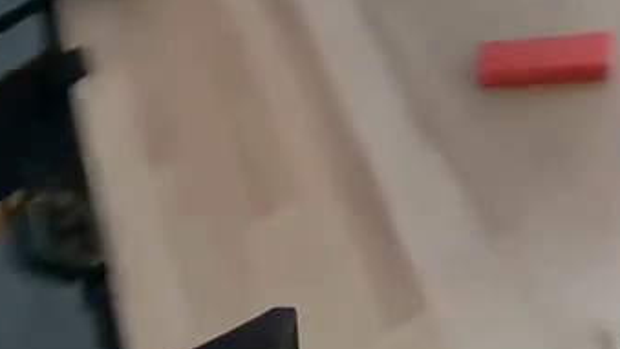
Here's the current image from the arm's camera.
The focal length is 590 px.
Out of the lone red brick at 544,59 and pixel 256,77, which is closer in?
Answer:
the lone red brick at 544,59
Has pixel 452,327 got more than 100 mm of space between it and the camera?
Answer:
yes
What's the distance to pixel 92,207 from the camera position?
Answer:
446 mm
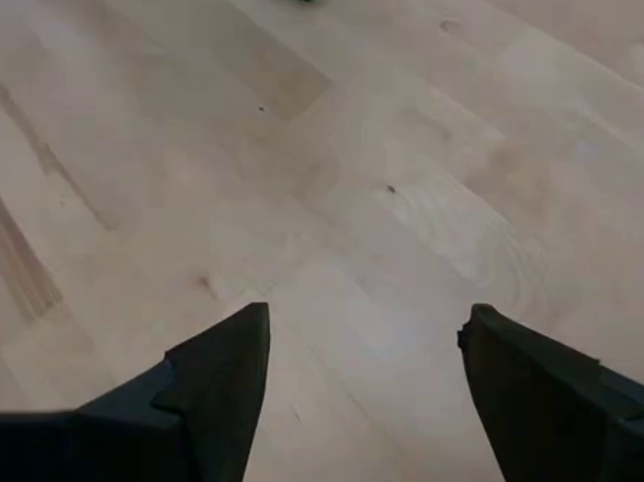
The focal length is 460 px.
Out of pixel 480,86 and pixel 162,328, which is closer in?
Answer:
pixel 162,328
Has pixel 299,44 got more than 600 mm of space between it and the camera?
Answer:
no
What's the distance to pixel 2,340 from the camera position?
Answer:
286 mm
